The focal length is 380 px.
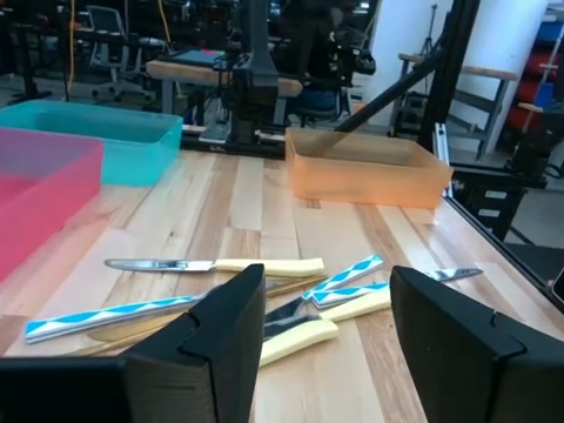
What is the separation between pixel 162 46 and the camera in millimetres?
3631

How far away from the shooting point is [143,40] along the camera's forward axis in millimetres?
3601

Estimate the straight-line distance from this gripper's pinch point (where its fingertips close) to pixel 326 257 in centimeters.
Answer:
32.0

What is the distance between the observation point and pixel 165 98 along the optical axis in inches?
75.47

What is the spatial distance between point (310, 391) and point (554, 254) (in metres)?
2.710

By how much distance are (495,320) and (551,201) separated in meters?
4.070

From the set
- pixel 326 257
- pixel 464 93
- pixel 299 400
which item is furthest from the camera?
pixel 464 93

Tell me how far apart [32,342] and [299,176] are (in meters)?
0.376

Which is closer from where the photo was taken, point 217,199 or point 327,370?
point 327,370

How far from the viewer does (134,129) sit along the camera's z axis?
67.0 centimetres

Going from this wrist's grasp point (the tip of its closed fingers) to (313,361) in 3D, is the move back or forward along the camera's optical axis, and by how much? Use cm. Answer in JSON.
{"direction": "forward", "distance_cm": 17.7}

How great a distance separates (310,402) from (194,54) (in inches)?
94.96

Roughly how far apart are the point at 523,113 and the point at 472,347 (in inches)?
176.32

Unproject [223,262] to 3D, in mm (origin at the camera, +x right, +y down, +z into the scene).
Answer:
(-59, 52, 389)

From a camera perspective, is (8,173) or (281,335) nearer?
(281,335)

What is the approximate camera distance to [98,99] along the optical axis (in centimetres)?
382.5

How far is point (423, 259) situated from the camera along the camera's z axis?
449mm

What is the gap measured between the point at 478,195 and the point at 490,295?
0.438m

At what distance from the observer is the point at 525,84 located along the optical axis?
12.289 ft

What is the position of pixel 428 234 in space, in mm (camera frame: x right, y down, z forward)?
(199, 31, 511)

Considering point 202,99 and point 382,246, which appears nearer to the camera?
point 382,246

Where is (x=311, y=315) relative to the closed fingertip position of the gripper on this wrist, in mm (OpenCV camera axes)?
(12, 68, 212)

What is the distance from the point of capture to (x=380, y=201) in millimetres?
576

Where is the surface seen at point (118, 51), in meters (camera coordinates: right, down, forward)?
(-1.631, -1.598, 3.825)

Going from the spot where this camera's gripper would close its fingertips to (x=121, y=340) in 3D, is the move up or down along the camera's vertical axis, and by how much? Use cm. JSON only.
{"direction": "down", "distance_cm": 7.5}

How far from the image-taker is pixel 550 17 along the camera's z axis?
3.907 metres

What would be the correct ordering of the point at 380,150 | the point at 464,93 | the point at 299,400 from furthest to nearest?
the point at 464,93
the point at 380,150
the point at 299,400
